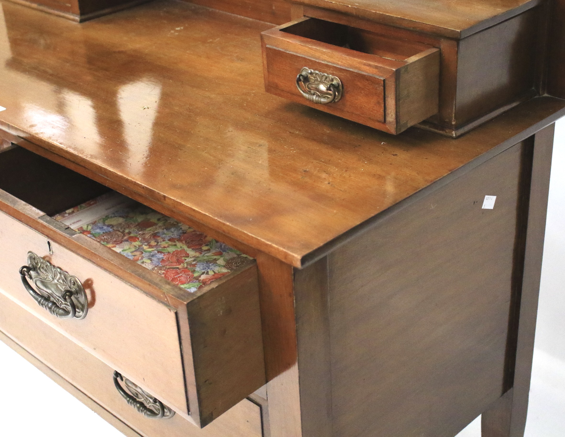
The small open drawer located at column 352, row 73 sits 4.3 feet from the camera.
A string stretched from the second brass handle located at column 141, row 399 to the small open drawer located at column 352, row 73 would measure 1.7 feet.
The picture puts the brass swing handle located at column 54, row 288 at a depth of 4.4 feet.
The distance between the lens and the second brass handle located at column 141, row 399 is 5.0 feet.
